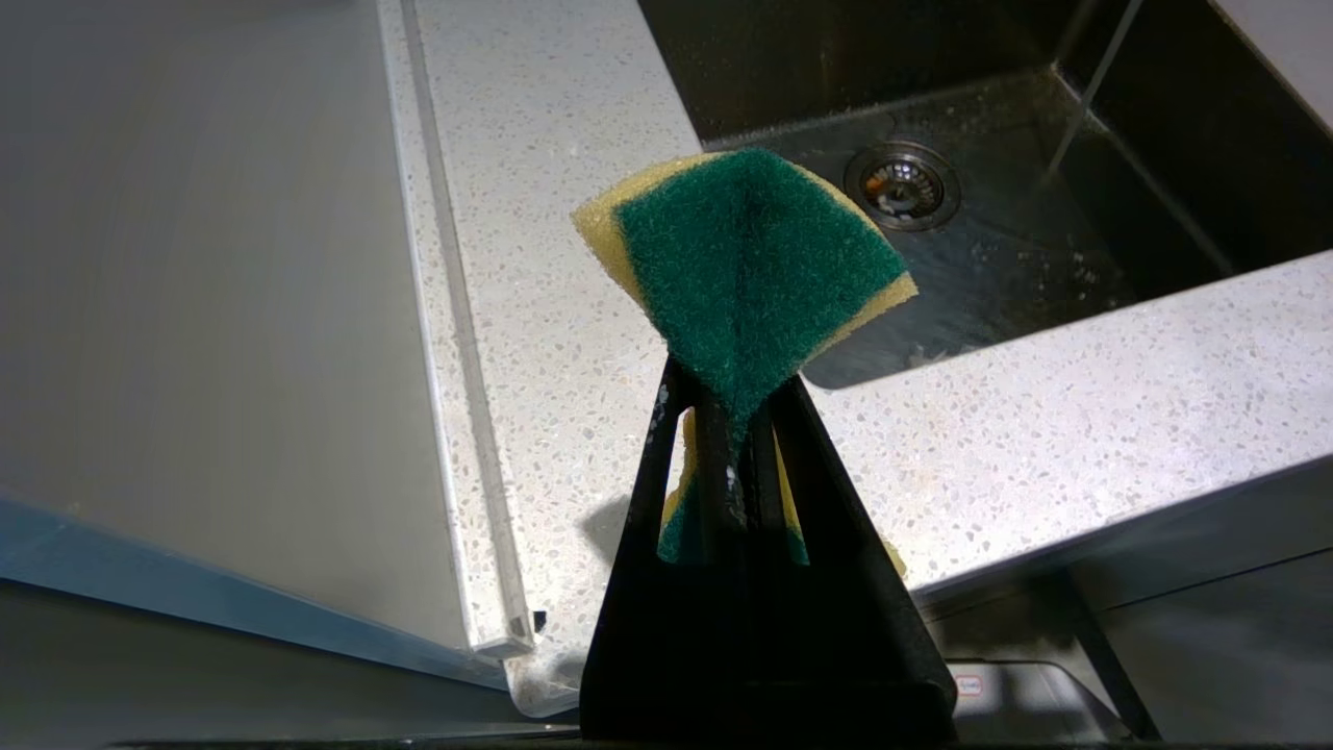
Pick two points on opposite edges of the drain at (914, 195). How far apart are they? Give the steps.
Physical span: about 11.3 cm
Edge pixels: (868, 149), (942, 223)
Span in pixels = sqrt((942 - 868)^2 + (223 - 149)^2) = 105 px
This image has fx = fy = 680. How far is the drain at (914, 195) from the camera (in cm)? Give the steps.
Depth = focal length * physical span / span in pixels = 680 * 11.3 / 105 = 73.2 cm
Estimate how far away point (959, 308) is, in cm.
62.6
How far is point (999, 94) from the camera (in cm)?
74.8
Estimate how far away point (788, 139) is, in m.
0.717
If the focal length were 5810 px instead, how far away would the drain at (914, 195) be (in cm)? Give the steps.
Depth = focal length * physical span / span in pixels = 5810 * 11.3 / 105 = 625.3 cm
